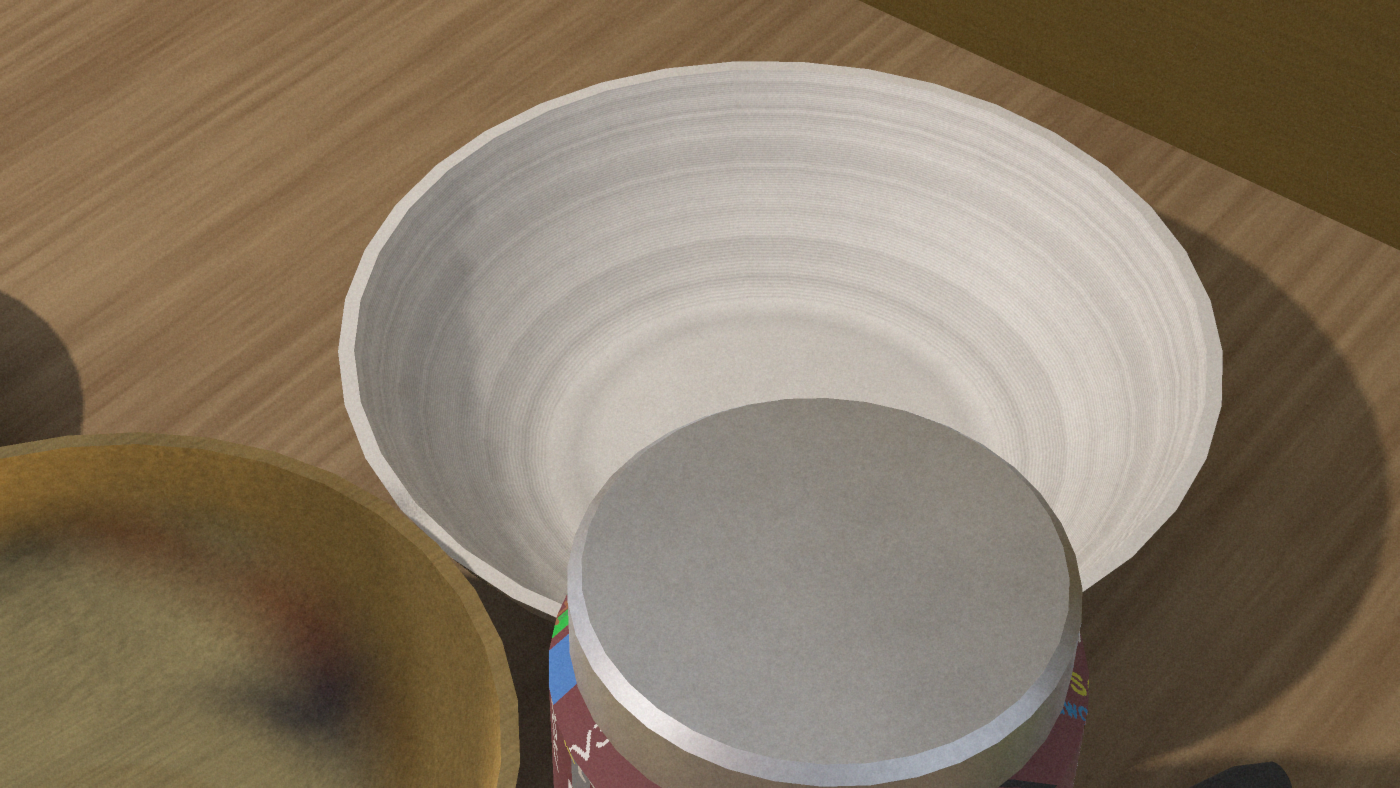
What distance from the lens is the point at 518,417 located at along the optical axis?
501 millimetres

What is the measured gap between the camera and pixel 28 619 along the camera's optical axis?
44.9 cm

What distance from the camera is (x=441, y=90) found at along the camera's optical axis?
0.590 m

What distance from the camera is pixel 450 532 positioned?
0.447 metres

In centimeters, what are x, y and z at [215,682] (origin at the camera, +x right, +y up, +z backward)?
(-8.8, -5.2, -44.9)

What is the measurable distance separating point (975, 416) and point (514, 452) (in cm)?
9.5

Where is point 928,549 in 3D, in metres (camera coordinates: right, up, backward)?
(0.032, -0.022, -0.343)

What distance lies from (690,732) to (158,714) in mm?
162

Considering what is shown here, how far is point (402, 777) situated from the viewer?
0.427 meters

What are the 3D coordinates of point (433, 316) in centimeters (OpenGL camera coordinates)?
(-5.4, 1.6, -49.9)

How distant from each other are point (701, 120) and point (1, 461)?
171mm

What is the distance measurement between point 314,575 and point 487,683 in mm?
52

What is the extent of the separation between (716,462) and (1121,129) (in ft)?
0.847

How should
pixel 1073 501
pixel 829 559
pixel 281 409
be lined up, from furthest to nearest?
pixel 281 409 → pixel 1073 501 → pixel 829 559

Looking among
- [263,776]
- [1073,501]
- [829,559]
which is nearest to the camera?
[829,559]

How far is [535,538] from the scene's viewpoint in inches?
18.69

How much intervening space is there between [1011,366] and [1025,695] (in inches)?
7.61

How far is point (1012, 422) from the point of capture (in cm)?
50.4

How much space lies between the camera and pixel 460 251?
1.669 feet

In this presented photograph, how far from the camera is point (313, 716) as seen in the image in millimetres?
442

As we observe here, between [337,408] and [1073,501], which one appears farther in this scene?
[337,408]

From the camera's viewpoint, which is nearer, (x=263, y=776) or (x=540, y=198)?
(x=263, y=776)
